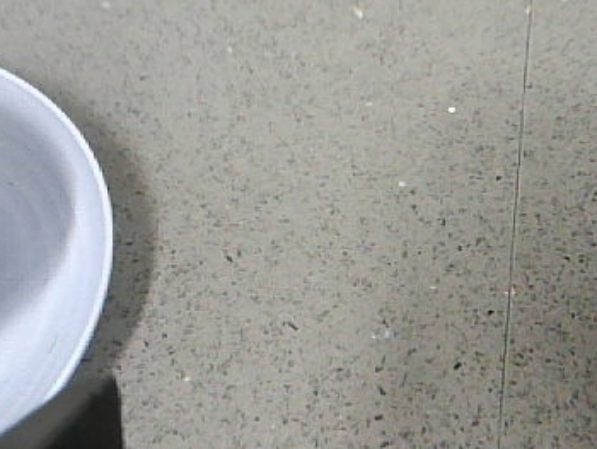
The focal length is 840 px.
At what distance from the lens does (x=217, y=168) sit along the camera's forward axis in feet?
1.311

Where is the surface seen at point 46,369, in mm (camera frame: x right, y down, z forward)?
(-94, 55, 330)

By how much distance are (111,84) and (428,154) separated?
16.0 cm

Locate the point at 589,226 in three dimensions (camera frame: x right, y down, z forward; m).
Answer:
(0.133, 0.001, 0.377)

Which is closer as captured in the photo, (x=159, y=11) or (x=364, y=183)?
(x=364, y=183)

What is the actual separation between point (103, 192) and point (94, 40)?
12.5 cm

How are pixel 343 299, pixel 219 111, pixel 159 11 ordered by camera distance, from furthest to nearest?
pixel 159 11 → pixel 219 111 → pixel 343 299

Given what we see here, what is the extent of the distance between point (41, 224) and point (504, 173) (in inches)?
8.18

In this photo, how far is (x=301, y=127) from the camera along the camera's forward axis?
411 mm

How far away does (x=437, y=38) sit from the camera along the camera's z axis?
17.40 inches

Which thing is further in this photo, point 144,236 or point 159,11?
point 159,11

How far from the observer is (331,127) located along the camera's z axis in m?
0.411

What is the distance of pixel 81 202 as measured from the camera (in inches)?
14.37

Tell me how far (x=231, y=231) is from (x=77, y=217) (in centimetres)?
6.4

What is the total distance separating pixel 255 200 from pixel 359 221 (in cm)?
4.8

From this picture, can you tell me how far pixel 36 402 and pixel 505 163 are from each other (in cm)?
22.8

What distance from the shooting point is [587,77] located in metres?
0.426

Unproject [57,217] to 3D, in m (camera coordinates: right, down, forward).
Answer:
(-0.101, -0.003, 0.370)

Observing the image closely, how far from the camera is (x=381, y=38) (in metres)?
0.443

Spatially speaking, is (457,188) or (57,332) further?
(457,188)

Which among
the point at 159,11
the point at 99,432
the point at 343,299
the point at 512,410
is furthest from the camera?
the point at 159,11

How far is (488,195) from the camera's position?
1.270 ft

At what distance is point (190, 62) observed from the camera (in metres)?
0.437
